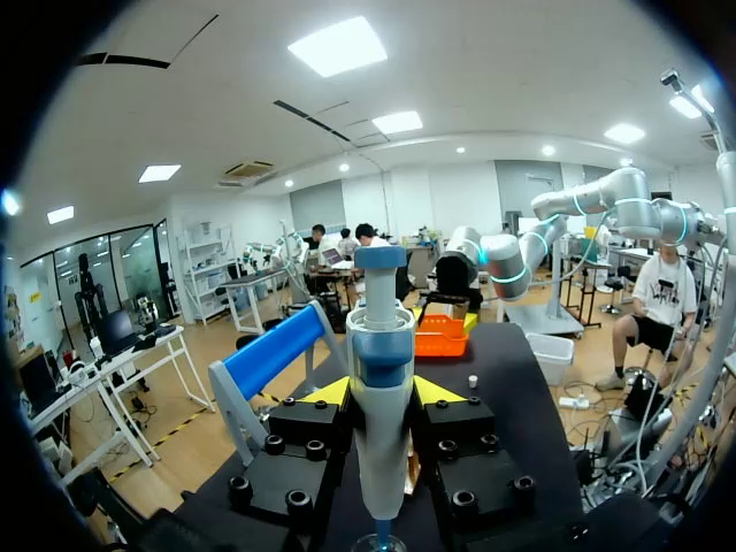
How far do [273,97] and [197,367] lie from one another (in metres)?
3.005

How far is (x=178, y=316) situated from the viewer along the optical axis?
4174 millimetres

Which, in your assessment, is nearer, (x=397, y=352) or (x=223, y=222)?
(x=397, y=352)

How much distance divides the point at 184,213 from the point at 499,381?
5223mm

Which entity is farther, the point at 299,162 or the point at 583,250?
the point at 299,162

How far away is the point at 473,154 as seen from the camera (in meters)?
4.195

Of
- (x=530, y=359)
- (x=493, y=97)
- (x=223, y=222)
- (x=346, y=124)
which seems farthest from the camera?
(x=223, y=222)

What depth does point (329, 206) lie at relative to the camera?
19.440ft

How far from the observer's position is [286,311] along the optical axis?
3.244 metres

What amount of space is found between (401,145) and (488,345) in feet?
12.416

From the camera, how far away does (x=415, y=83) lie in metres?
1.787

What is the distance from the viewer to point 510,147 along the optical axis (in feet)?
11.725

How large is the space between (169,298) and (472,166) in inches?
293.84

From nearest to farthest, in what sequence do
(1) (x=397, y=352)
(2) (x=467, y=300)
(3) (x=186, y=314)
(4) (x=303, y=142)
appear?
(1) (x=397, y=352), (2) (x=467, y=300), (4) (x=303, y=142), (3) (x=186, y=314)

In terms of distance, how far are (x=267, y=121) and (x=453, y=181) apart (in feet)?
13.445

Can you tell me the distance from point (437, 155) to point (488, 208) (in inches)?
64.72

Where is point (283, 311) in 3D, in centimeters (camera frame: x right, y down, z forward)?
(-139.3, 35.2, 336.5)

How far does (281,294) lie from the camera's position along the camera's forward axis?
4.838 meters

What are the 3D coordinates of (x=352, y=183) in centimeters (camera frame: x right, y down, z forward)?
(-65.4, -254.9, 561.2)

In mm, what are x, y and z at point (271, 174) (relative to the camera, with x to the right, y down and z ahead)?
(-2123, -2237, 4142)

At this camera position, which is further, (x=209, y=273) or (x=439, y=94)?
(x=209, y=273)

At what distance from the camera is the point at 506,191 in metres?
4.662

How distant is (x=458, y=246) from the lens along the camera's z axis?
0.575 m
